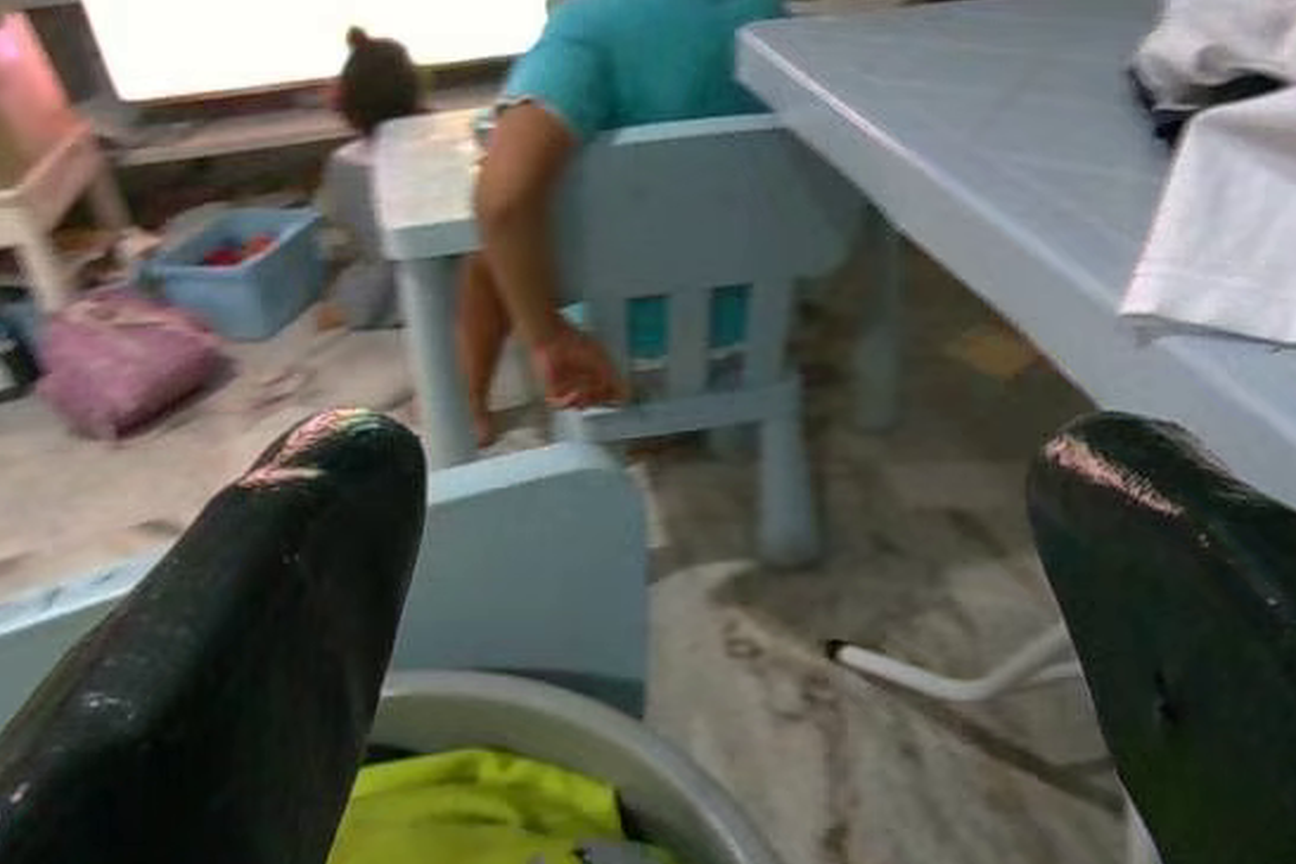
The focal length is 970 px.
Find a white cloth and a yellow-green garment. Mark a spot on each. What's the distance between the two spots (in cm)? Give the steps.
White cloth: pixel (1282, 240), depth ≈ 30.8 cm
Yellow-green garment: pixel (482, 862), depth ≈ 29.3 cm
Difference in the image plane ≈ 32.0 cm
Depth difference = 30.8 - 29.3 = 1.5 cm
Distance = √(difference in the image plane² + depth difference²) = √(32.0² + 1.5²) = 32.0 cm
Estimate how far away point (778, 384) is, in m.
1.08
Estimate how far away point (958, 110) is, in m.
0.56
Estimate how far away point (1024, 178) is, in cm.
45.0
